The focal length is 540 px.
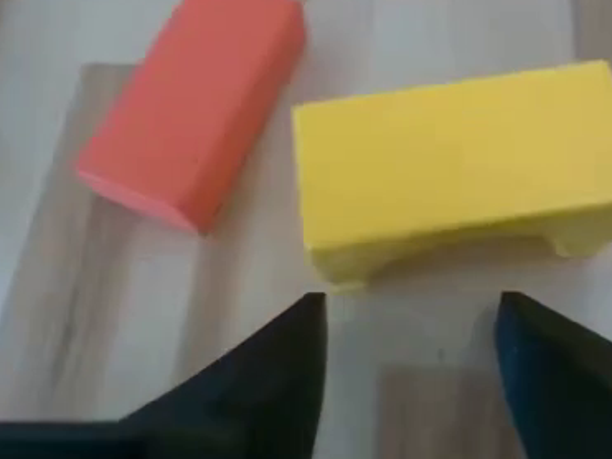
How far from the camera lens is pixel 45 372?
0.403 feet

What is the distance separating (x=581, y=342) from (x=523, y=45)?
0.086 metres

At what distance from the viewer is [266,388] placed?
6.7 centimetres

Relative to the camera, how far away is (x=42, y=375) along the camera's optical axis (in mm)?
123

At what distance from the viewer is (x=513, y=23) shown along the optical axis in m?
0.134

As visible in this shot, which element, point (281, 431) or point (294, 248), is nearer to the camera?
point (281, 431)

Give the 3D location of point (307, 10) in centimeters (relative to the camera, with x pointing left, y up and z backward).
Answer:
(-0.1, 6.0, -14.7)

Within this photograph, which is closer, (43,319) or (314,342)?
(314,342)

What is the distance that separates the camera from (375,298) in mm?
115

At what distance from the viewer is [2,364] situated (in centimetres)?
12.5

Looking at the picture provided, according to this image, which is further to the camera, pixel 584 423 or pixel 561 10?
pixel 561 10

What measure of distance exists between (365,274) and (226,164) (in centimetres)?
4.1

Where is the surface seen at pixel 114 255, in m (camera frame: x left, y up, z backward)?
(0.044, -0.006, -0.130)

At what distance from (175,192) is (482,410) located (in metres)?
0.077

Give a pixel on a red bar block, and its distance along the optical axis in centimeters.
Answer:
(195, 98), 12.3 centimeters

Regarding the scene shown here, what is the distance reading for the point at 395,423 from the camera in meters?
0.105

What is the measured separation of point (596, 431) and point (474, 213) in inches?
1.47

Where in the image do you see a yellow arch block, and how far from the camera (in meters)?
(470, 167), 0.090 meters

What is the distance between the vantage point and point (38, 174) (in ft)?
0.468
